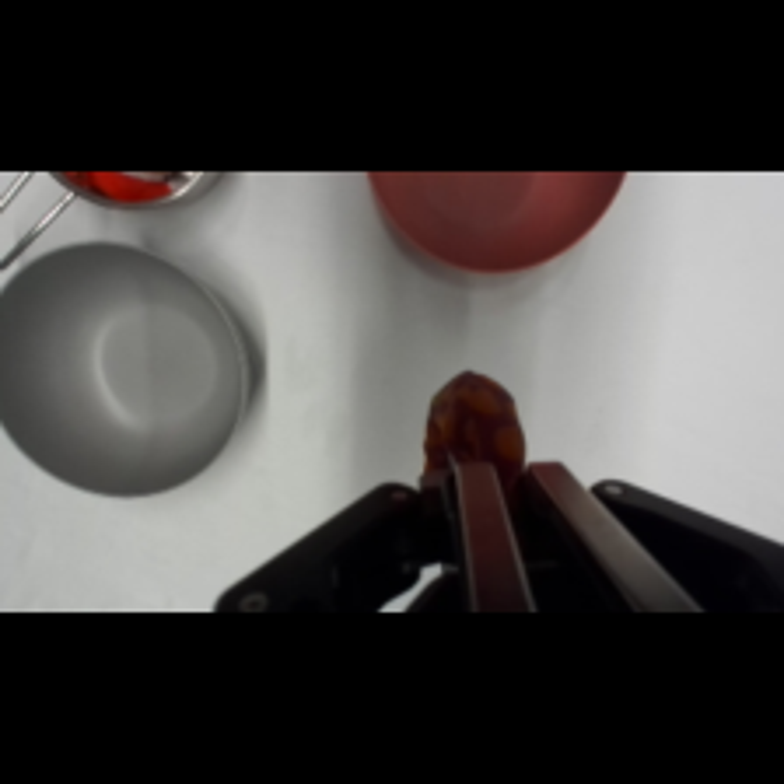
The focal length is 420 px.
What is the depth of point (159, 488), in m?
0.305
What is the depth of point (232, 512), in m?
0.372
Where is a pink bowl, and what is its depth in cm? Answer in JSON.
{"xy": [495, 215], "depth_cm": 33.1}
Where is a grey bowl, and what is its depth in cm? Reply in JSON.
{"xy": [120, 365], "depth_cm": 34.3}
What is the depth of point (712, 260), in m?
0.346
